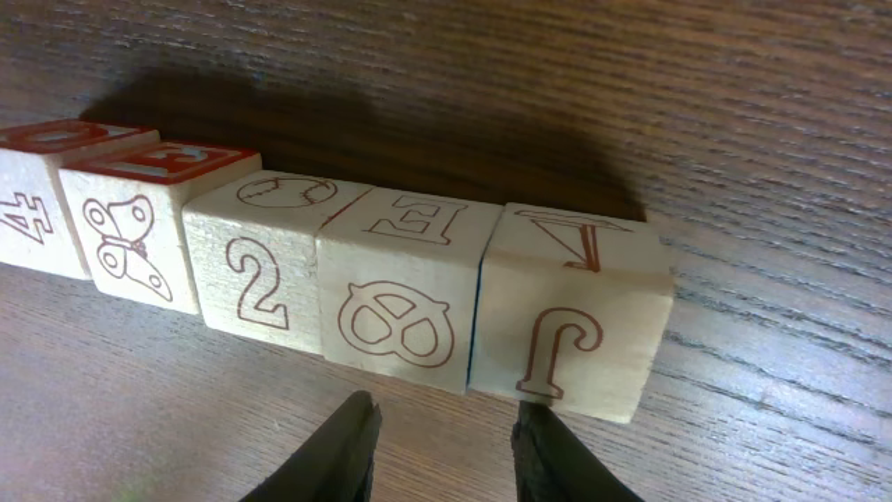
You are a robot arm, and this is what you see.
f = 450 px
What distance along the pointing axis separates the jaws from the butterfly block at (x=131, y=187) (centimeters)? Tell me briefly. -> It's 1.4 centimetres.
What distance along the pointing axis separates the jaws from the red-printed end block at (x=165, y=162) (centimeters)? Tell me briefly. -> It's 2.7 centimetres.
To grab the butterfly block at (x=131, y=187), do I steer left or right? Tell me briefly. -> The answer is left.
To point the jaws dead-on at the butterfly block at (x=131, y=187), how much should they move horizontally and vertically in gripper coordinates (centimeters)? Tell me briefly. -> Move 6.2 centimetres to the left and 4.5 centimetres up.
